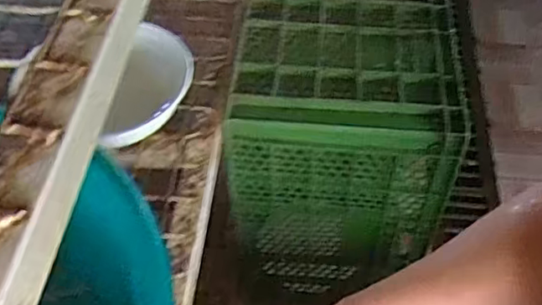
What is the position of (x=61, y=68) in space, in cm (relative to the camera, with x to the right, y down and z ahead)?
(-12.8, -5.2, 37.4)

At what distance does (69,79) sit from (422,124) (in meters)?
0.58

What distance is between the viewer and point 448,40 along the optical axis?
95.4cm

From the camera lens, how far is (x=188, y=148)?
2.771 ft

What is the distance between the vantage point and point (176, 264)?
28.69 inches

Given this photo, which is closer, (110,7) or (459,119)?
(110,7)

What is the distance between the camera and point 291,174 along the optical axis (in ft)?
3.10

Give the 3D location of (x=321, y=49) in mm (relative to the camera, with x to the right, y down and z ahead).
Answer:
(82, -168, 933)

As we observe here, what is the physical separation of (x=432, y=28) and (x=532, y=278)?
69.0cm

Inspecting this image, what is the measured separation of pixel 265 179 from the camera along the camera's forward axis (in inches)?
38.03

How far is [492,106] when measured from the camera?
5.484ft

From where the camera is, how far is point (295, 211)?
1034 mm

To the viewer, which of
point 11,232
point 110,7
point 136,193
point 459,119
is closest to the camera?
point 11,232

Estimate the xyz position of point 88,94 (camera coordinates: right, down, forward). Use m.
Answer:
(-0.113, -0.037, 0.378)

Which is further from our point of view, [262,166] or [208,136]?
[262,166]

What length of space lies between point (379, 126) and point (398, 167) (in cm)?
9.0

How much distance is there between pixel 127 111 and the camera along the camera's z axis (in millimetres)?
913

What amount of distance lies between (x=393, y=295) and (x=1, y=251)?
0.22 metres

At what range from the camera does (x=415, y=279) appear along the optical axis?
0.37 metres

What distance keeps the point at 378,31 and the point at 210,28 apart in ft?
1.00

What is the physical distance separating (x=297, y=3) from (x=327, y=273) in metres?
0.54

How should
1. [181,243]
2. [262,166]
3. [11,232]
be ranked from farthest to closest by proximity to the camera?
[262,166] > [181,243] > [11,232]

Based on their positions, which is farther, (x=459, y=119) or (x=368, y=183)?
(x=368, y=183)
